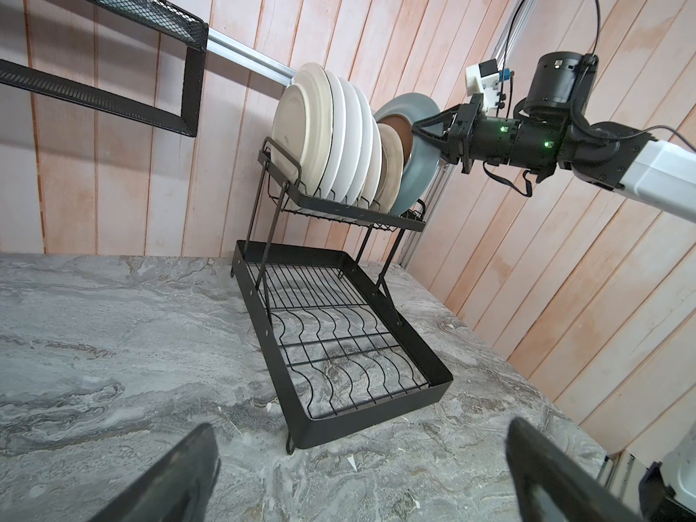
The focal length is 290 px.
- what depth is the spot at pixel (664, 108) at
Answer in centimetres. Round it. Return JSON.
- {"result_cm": 59}
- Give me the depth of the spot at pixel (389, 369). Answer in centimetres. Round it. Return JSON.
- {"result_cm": 55}
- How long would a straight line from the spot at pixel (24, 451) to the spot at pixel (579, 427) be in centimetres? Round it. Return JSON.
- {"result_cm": 97}
